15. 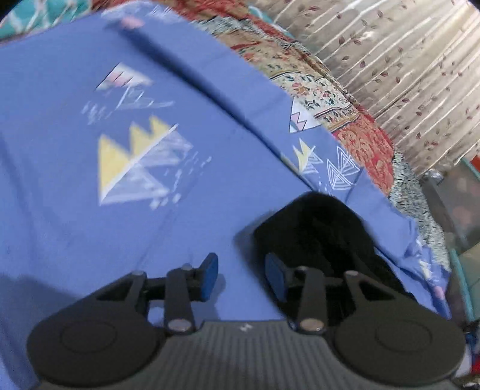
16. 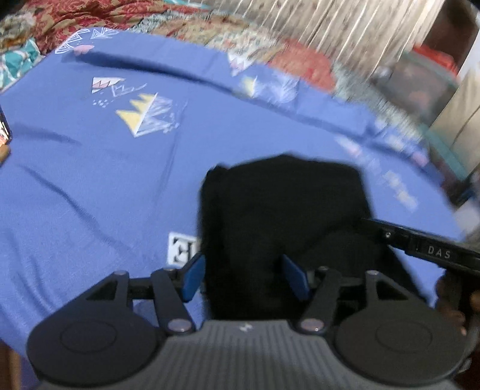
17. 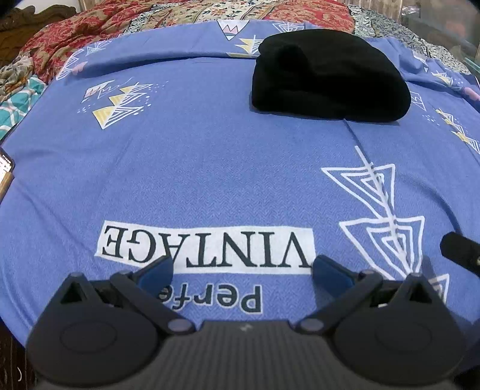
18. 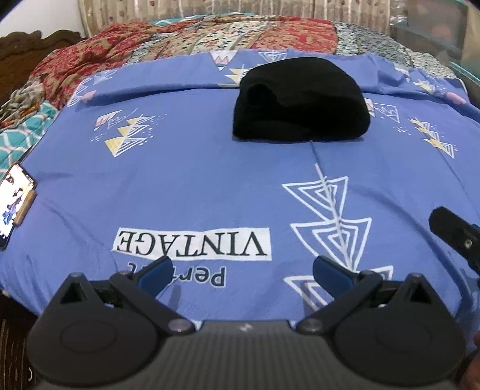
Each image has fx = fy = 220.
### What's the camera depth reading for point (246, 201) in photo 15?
0.227 m

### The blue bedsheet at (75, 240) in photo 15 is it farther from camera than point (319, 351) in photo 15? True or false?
true

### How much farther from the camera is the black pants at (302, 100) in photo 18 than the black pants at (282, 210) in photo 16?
0.096 m

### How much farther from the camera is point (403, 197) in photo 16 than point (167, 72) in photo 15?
0.167 m

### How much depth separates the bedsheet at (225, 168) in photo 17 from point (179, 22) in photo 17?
0.235 m

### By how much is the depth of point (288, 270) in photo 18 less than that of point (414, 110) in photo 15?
0.741 m

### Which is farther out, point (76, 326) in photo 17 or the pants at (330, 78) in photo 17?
the pants at (330, 78) in photo 17

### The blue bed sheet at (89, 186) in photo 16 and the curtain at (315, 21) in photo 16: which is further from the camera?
the curtain

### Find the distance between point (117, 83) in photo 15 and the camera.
0.214 m

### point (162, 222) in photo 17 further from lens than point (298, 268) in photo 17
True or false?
true

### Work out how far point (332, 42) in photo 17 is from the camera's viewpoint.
0.242 m

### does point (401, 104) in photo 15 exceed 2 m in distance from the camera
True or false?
false

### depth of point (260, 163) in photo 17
0.199 m

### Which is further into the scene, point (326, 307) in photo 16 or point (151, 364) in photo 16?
point (326, 307) in photo 16

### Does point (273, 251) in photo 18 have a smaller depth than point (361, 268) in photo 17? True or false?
false

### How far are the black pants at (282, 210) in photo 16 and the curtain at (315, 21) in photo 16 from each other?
1.410 m

